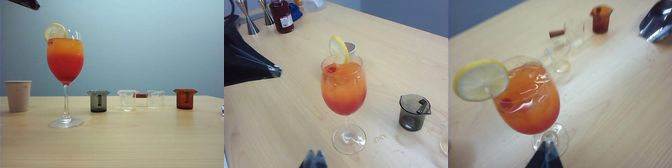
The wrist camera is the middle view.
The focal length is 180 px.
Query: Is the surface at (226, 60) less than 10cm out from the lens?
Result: No
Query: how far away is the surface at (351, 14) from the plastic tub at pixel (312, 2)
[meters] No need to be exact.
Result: ~0.26m
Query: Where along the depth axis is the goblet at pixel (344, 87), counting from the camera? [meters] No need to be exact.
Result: Maybe 0.27m.
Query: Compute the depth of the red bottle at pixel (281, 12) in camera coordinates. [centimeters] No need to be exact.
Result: Close to 83cm.
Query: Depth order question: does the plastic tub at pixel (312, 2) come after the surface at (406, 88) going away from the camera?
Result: Yes
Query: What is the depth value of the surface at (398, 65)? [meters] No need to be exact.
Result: Roughly 0.60m from the viewpoint.
